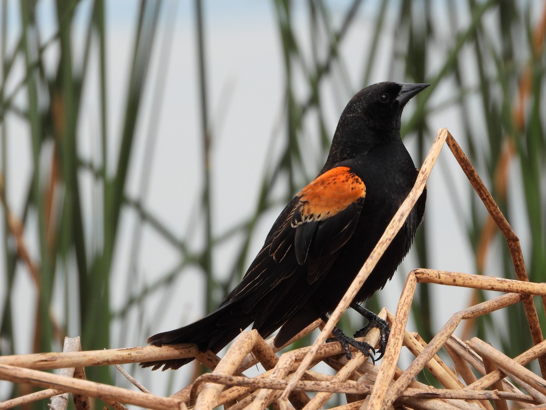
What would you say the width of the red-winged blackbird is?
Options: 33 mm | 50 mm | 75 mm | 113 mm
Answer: 75 mm
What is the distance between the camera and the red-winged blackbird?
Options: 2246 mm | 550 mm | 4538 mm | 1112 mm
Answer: 550 mm
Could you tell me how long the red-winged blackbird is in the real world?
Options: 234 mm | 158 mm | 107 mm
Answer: 234 mm
